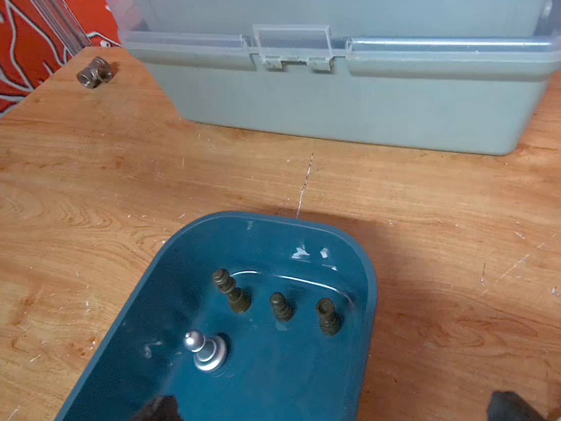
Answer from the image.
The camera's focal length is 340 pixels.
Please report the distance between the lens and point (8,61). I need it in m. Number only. 0.704
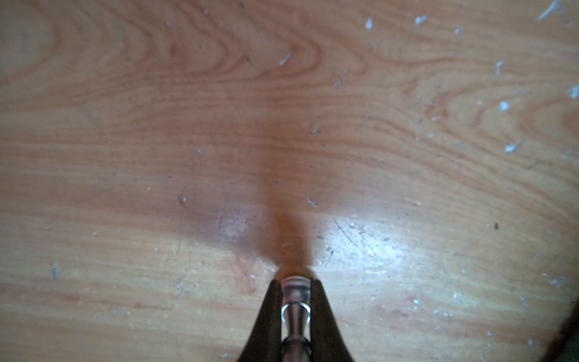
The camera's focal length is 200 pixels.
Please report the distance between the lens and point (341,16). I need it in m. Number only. 0.075
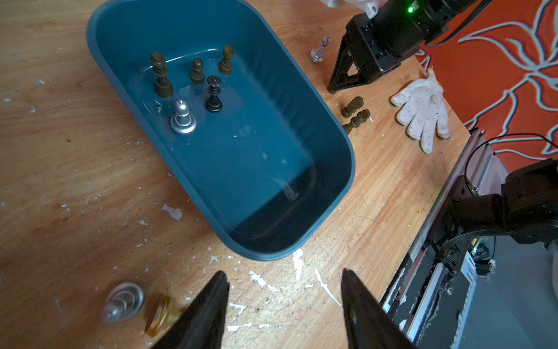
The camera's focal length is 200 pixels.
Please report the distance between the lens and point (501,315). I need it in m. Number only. 0.333
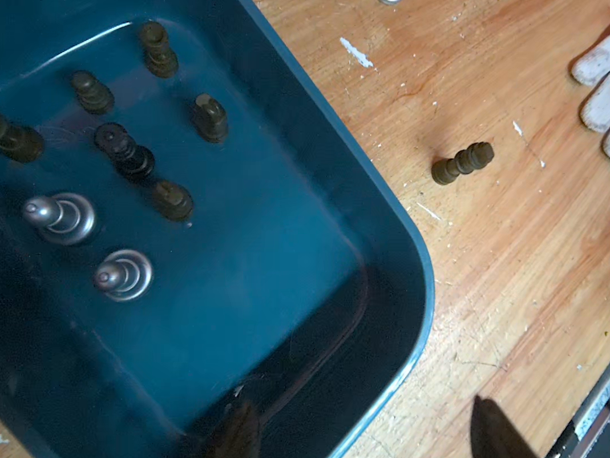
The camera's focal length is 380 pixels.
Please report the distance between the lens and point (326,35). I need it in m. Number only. 0.256
